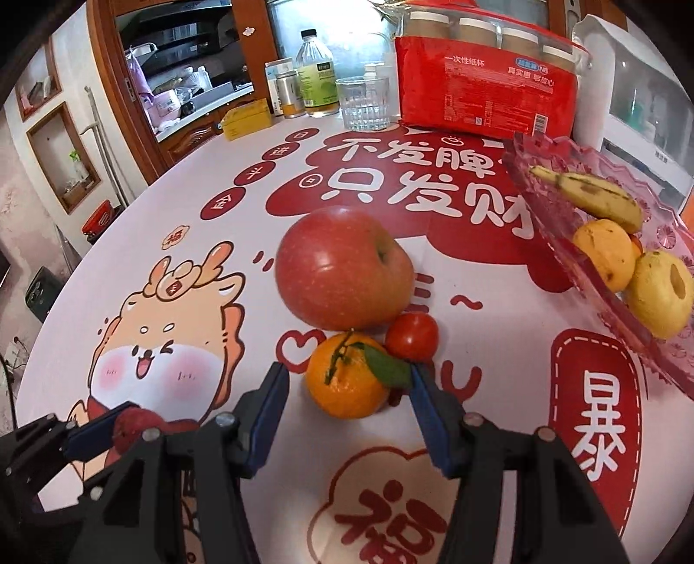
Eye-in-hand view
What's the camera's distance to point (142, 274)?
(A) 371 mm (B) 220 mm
(B)
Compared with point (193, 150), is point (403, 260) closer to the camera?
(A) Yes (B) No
(A)
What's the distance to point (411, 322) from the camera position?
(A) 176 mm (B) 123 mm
(B)
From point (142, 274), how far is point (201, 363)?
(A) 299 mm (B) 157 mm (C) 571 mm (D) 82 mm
(B)
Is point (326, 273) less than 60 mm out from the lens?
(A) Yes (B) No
(B)
